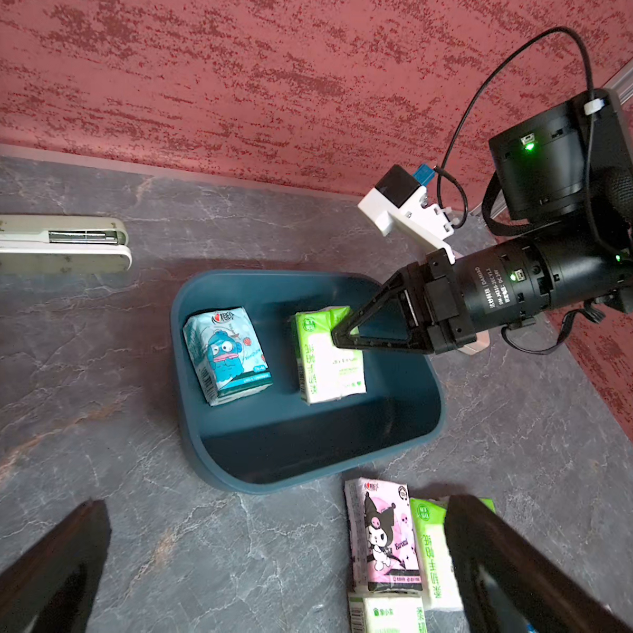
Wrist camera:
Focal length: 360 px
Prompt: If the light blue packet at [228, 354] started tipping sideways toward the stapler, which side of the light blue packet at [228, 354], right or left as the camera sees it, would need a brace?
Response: left

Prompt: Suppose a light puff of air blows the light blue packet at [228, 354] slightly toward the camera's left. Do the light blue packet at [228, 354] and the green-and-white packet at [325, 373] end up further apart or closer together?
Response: further apart

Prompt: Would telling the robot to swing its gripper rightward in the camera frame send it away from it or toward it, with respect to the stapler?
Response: away from it

